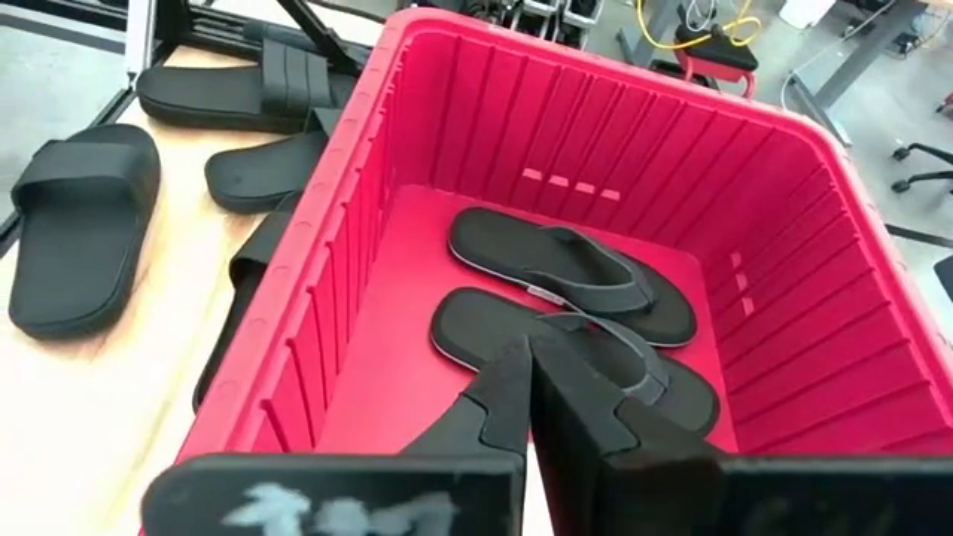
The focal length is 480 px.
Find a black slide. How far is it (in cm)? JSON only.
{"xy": [84, 192], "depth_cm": 43.0}
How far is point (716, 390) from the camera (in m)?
0.51
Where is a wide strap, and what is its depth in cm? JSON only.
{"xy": [295, 84], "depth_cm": 55.3}
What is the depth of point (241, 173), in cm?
50.7
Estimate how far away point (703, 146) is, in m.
0.49
